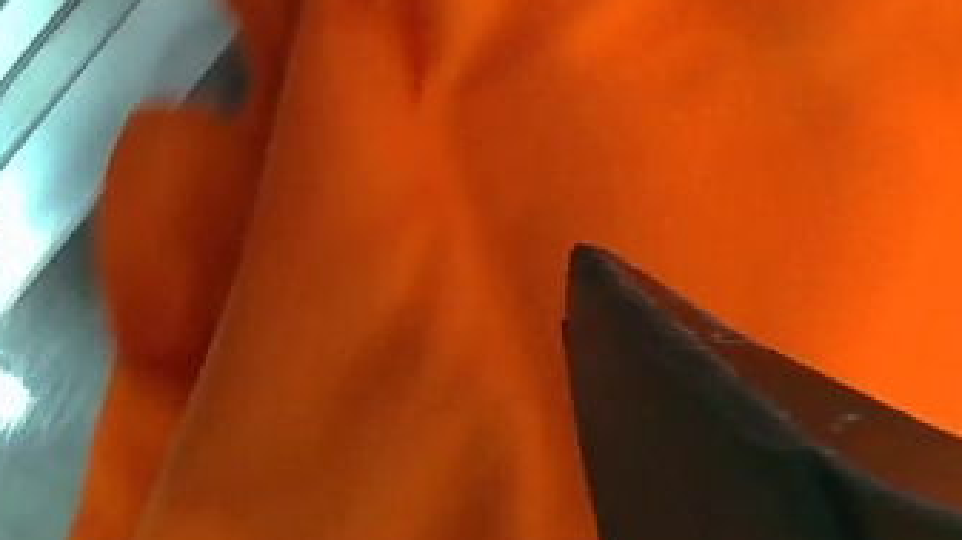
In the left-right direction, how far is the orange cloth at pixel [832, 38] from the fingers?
Just about 3.2 inches right.
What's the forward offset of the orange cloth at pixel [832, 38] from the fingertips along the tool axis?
Approximately 1.5 inches.
